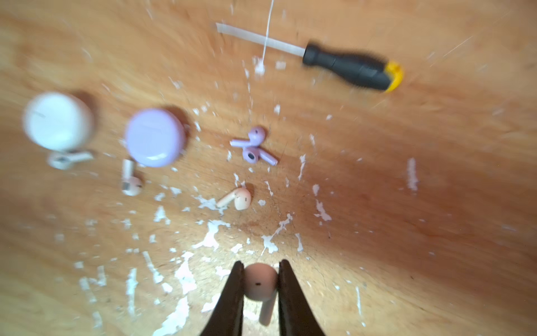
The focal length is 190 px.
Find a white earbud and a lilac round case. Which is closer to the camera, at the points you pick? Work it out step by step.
White earbud: pixel (260, 273), depth ≈ 8.8 cm
Lilac round case: pixel (155, 131), depth ≈ 16.3 cm
Comparison: 8.8 < 16.3
Closer: white earbud
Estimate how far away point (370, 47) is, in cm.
19.0
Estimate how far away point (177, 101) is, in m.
0.187
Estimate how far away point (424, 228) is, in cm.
17.0
